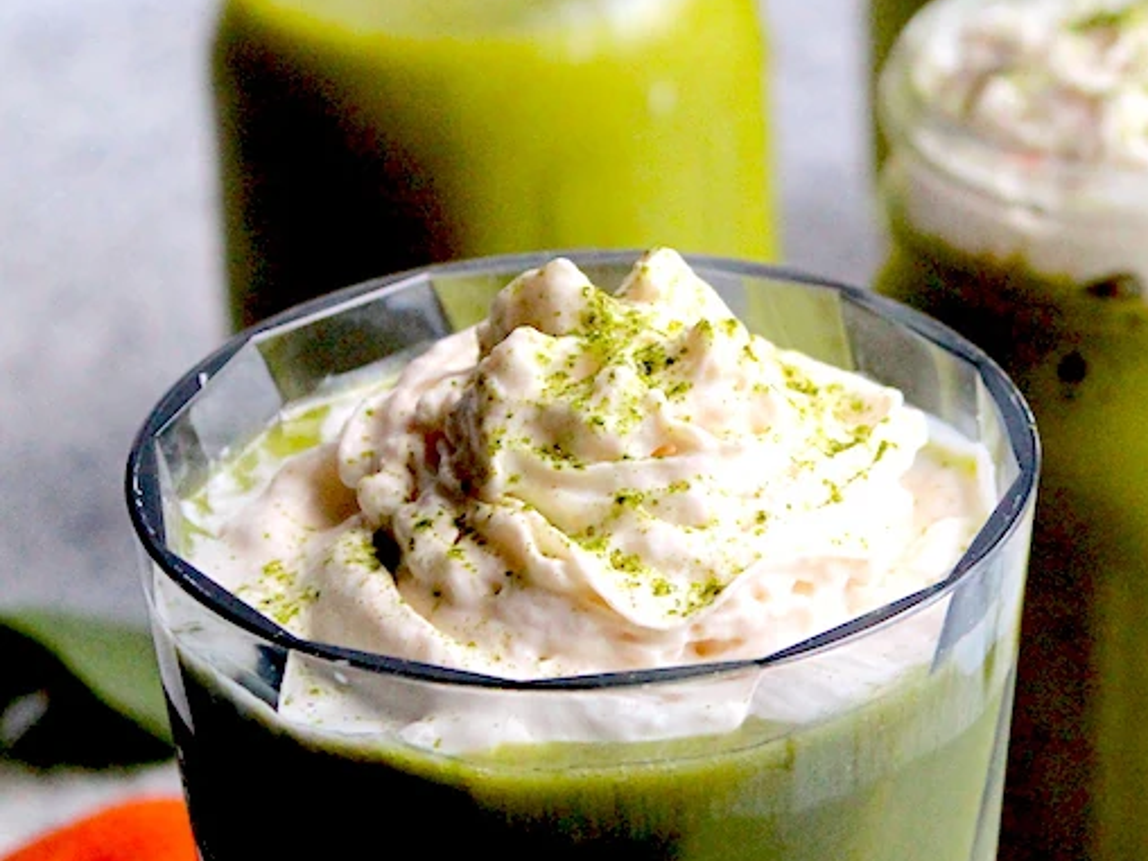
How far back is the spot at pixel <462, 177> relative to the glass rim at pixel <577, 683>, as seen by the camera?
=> Roughly 21.3 centimetres.
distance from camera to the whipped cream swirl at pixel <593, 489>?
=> I'd estimate 47.2 centimetres.
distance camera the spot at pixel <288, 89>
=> It's roughly 66.2 centimetres from the lens.
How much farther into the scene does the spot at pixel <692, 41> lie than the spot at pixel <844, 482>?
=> Roughly 19.3 centimetres farther from the camera.
